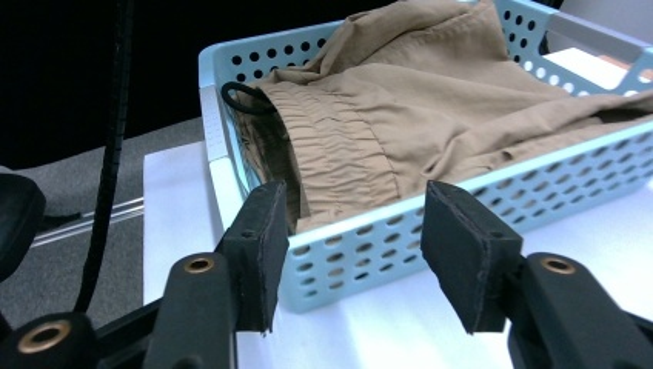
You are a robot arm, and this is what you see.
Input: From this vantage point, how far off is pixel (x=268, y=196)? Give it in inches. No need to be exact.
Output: Around 4 in.
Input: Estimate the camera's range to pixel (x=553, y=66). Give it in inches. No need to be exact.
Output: Around 11 in.
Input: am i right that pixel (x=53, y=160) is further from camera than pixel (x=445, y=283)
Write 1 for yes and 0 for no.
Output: 1
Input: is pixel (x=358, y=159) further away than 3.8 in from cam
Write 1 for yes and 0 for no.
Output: 1
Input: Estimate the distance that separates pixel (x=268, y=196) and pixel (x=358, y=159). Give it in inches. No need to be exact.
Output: Around 4 in.
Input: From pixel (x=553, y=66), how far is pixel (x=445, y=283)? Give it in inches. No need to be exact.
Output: Around 11 in.
